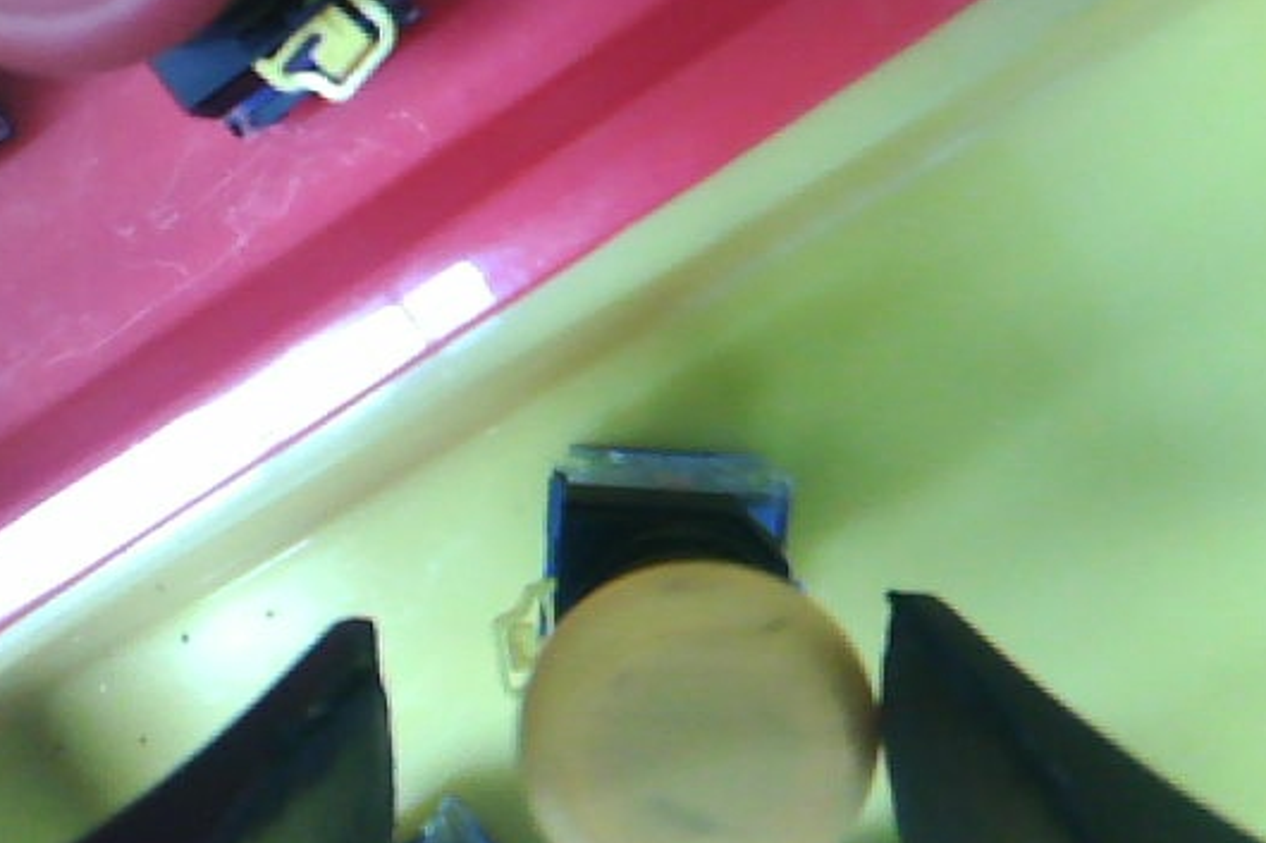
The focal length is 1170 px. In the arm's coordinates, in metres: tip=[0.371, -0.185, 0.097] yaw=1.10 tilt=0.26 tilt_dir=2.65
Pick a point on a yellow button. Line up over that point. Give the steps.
Yellow button: pixel (698, 731)
Spot straight below the gripper: (654, 680)
Gap right in the image ≈ 0.004 m
Gap up in the image ≈ -0.006 m
Image right, in the arm's axes = (cos(yaw), sin(yaw)) = (cos(1.10), sin(1.10)) = (0.454, 0.891)
Image up, in the arm's axes = (-sin(yaw), cos(yaw)) = (-0.891, 0.454)
Move = gap right · image right + gap up · image up = 0.004 · (0.454, 0.891) + (-0.006) · (-0.891, 0.454) = (0.007, 0.001) m
Target = tip + move = (0.371, -0.185) + (0.007, 0.001) = (0.378, -0.184) m
Length of the move = √(0.007² + 0.001²) = 0.007 m
Lined up to begin with (within 0.02 m)? 0.007 < 0.02, so yes
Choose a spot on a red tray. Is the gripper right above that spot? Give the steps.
Red tray: pixel (347, 261)
Spot straight below the gripper: (654, 680)
Gap right in the image ≈ -0.043 m
Gap up in the image ≈ 0.044 m
Image right, in the arm's axes = (cos(yaw), sin(yaw)) = (cos(1.10), sin(1.10)) = (0.454, 0.891)
Image up, in the arm's axes = (-sin(yaw), cos(yaw)) = (-0.891, 0.454)
Move = gap right · image right + gap up · image up = -0.043 · (0.454, 0.891) + 0.044 · (-0.891, 0.454) = (-0.059, -0.018) m
Target = tip + move = (0.371, -0.185) + (-0.059, -0.018) = (0.312, -0.203) m
Length of the move = √((-0.059)² + (-0.018)²) = 0.062 m
Lined up (within 0.02 m)? 0.062 ≥ 0.02, so no
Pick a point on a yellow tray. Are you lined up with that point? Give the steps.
Yellow tray: pixel (1111, 309)
Spot straight below the gripper: (654, 680)
Gap right in the image ≈ 0.077 m
Gap up in the image ≈ 0.034 m
Image right, in the arm's axes = (cos(yaw), sin(yaw)) = (cos(1.10), sin(1.10)) = (0.454, 0.891)
Image up, in the arm's axes = (-sin(yaw), cos(yaw)) = (-0.891, 0.454)
Move = gap right · image right + gap up · image up = 0.077 · (0.454, 0.891) + 0.034 · (-0.891, 0.454) = (0.005, 0.084) m
Target = tip + move = (0.371, -0.185) + (0.005, 0.084) = (0.376, -0.101) m
Length of the move = √(0.005² + 0.084²) = 0.084 m
Lined up (within 0.02 m)? 0.084 ≥ 0.02, so no
